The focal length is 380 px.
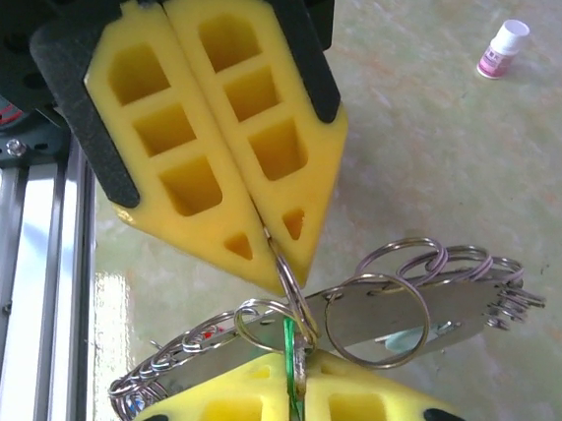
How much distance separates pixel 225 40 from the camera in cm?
8.0

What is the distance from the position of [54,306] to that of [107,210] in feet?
0.26

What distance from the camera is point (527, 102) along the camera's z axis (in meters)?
0.39

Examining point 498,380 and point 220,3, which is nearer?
point 220,3

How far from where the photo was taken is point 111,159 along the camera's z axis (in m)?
0.07

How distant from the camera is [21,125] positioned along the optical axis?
0.33m

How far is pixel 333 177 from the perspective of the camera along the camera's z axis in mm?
79

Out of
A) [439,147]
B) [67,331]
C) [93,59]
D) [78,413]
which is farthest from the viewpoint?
[439,147]

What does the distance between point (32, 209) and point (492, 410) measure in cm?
35.8

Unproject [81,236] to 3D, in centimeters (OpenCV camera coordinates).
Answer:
(-15.1, 2.0, 29.0)

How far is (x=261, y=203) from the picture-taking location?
0.08m

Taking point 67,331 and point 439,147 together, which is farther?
point 439,147

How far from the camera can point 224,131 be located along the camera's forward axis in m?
0.08

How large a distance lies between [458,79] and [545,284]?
0.23 meters

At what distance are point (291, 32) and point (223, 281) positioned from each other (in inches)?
8.63

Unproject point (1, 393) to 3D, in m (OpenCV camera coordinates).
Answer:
(-0.172, 0.113, 0.233)

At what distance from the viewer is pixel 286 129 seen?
80 mm
